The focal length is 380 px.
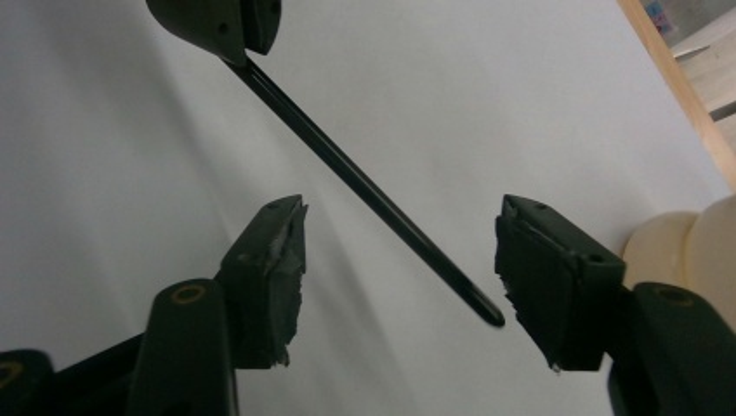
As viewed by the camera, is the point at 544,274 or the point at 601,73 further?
the point at 601,73

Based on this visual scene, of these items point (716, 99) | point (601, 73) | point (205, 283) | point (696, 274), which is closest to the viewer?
point (205, 283)

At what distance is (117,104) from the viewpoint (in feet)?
0.453

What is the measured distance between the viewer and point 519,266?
0.090m

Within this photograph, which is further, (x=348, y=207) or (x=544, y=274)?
(x=348, y=207)

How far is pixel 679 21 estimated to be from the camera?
1283 millimetres

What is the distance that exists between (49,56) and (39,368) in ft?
0.429

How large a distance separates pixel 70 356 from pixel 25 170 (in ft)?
0.202

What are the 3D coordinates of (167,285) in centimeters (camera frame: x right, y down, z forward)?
(-6.7, 2.6, 12.6)

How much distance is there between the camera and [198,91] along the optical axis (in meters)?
0.151

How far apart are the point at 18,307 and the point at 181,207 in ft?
0.173

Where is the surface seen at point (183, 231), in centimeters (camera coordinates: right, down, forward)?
(-6.5, 0.8, 13.3)

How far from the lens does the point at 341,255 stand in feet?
0.498

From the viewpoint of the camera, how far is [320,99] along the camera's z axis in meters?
0.172

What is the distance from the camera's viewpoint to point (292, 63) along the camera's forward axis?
0.567 feet

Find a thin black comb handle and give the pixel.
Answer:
[374,196]

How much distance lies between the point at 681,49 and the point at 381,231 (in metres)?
1.930

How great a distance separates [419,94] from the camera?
196 mm
